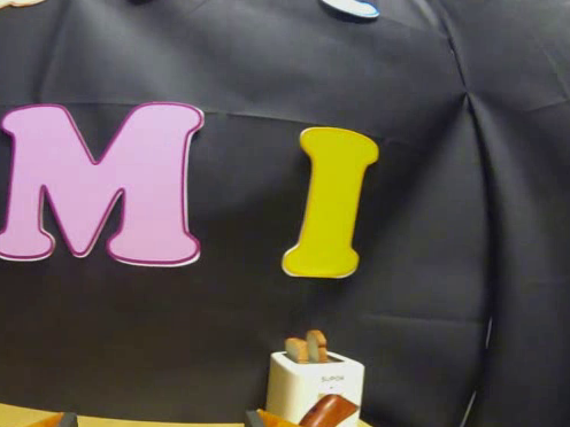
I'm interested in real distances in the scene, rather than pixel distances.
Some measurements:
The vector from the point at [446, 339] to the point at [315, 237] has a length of 37 cm.
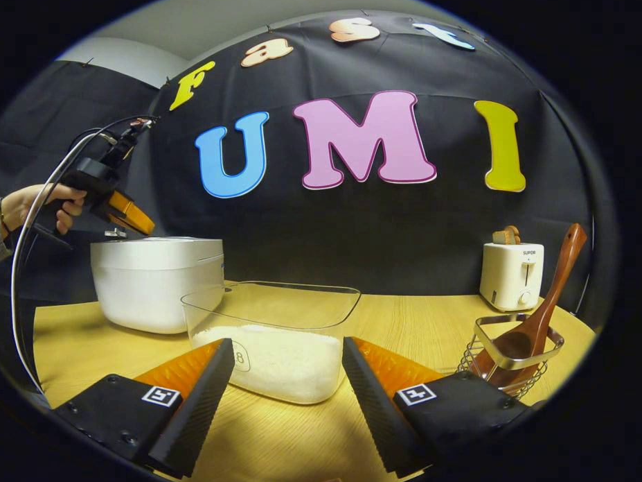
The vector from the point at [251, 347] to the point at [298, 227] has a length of 49 cm.
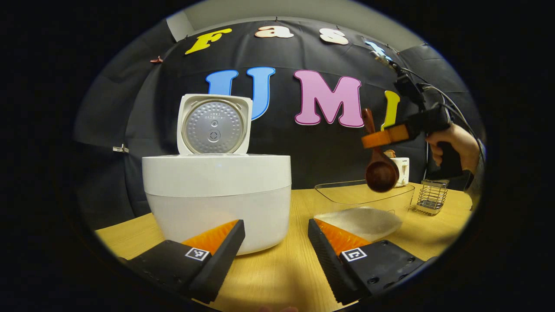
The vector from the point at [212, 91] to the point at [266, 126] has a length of 32 cm.
